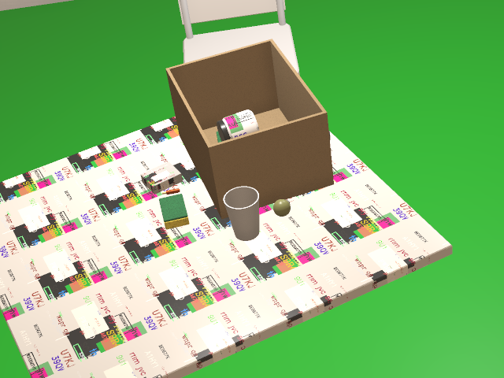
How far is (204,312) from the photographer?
7.604 ft

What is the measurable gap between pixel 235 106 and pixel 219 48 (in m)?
1.298

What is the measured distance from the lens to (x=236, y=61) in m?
2.788

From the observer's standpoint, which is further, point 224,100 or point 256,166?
point 224,100

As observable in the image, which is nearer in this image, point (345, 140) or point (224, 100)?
point (224, 100)

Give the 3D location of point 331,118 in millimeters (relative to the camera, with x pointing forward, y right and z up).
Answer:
(4452, 340, 302)

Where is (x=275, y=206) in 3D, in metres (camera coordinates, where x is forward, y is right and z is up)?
(2.526, 0.057, -0.043)

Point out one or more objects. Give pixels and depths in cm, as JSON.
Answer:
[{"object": "jar", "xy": [237, 125], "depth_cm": 268.4}, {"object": "box", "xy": [161, 177], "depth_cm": 268.9}]

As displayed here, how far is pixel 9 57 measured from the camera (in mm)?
5232

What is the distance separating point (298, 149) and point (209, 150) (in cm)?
23.1

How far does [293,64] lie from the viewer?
3954 mm

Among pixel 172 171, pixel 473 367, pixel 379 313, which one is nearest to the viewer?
pixel 172 171

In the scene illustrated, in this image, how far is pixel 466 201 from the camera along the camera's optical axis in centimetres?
391.2

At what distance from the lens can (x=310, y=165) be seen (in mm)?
2562

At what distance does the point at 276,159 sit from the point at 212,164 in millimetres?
164

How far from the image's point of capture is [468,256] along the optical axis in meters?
3.675

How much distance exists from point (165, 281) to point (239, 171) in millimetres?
321

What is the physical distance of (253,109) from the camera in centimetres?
289.6
